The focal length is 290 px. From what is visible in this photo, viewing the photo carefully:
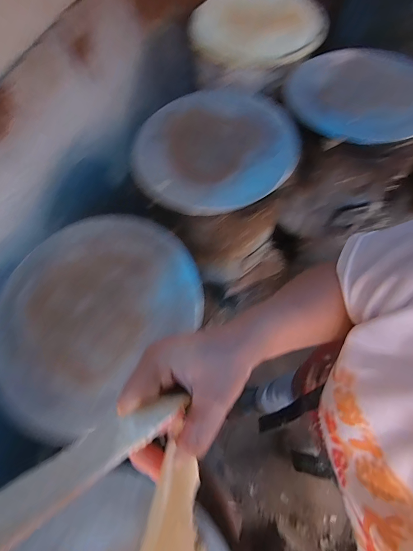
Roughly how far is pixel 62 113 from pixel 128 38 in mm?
388

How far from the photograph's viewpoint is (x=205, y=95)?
69.0cm

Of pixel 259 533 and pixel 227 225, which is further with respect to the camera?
pixel 259 533

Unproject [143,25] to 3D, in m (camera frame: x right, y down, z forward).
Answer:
(-0.223, -0.877, 0.900)

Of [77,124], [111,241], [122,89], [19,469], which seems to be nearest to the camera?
[111,241]

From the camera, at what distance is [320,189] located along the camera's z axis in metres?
0.835

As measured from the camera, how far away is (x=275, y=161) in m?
0.634

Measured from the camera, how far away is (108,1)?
754mm

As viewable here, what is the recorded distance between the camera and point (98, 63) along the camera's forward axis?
81.9cm

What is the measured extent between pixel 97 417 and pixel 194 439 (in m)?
0.324

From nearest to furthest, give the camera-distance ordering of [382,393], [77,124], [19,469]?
[382,393]
[19,469]
[77,124]

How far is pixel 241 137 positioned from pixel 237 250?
314 mm

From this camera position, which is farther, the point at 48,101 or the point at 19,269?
the point at 48,101

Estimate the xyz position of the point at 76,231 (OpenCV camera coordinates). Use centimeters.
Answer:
(-26.0, -9.1, 56.0)

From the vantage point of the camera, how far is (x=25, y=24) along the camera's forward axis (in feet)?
2.112

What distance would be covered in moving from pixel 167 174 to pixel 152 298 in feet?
0.959

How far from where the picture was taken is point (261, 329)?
0.262 metres

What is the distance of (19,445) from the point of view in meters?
0.634

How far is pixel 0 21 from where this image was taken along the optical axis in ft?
2.054

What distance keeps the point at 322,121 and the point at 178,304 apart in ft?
1.846

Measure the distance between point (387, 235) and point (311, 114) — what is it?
0.560 meters

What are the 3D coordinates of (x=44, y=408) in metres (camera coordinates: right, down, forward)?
(-0.258, 0.204, 0.480)

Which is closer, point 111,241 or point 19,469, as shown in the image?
point 111,241
